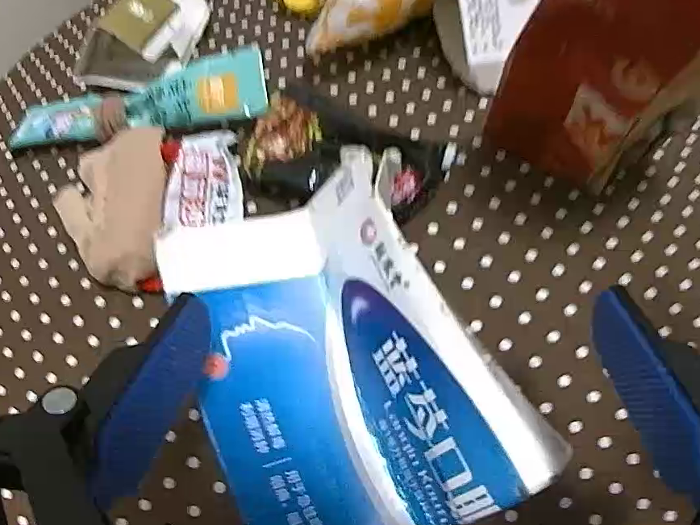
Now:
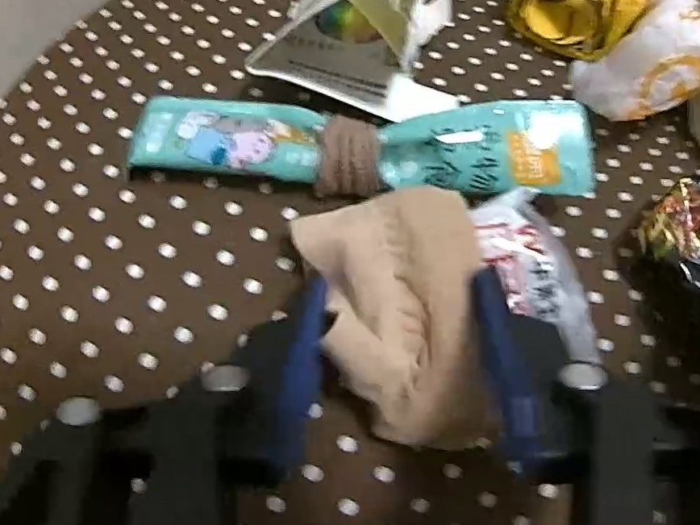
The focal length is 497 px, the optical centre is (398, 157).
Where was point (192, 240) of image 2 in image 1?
[39, 183]
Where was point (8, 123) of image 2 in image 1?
out of view
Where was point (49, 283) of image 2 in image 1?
out of view
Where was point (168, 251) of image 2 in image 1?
[27, 191]
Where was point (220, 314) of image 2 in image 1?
[44, 219]
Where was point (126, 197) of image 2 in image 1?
[12, 167]
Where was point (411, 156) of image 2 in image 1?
[144, 110]
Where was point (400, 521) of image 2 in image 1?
[102, 332]
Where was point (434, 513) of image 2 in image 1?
[121, 329]
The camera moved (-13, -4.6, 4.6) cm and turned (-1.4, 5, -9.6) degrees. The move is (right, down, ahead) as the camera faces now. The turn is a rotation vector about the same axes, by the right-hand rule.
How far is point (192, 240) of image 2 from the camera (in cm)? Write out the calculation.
In image 1: (39, 183)
Lens distortion: too large to triangulate
Depth ≈ 13.1 cm
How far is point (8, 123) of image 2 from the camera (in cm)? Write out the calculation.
In image 1: out of view, so can't triangulate
Depth ≈ 14.0 cm
